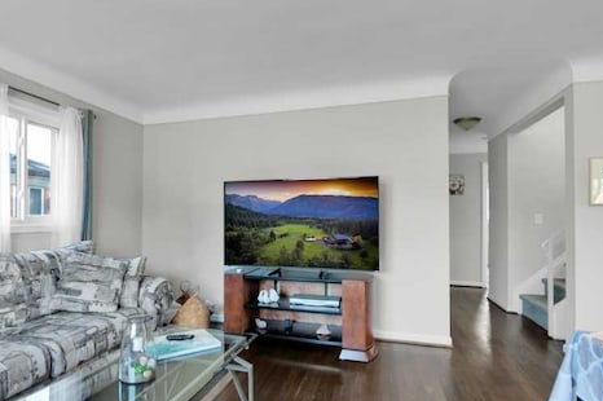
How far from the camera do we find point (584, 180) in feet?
11.0

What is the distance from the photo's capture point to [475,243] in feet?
22.5

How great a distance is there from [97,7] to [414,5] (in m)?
1.92

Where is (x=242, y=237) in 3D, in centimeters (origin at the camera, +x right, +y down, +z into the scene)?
(-61, 37, 370)

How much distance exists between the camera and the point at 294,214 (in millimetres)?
3573

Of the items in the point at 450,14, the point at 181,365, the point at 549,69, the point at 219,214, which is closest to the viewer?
the point at 181,365

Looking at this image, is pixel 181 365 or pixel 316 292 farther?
pixel 316 292

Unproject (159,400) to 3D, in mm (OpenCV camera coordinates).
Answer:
(-604, 849, 1496)

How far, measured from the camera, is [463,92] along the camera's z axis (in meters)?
4.04

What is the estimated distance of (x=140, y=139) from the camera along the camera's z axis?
4.31 m

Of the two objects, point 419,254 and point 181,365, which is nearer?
point 181,365

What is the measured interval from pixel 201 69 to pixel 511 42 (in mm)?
2393

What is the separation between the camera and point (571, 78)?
11.2 ft

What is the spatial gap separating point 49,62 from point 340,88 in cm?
260

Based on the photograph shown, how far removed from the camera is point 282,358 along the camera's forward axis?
3093mm

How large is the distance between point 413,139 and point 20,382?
137 inches

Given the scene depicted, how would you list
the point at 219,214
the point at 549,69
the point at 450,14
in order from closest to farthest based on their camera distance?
1. the point at 450,14
2. the point at 549,69
3. the point at 219,214

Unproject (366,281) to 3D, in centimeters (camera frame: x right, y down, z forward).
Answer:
(54, 70, 327)

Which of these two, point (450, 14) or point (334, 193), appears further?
point (334, 193)

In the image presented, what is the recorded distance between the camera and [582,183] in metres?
3.37

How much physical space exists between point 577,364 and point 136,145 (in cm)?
424

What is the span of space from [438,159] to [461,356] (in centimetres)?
172

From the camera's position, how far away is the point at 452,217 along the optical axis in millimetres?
7040
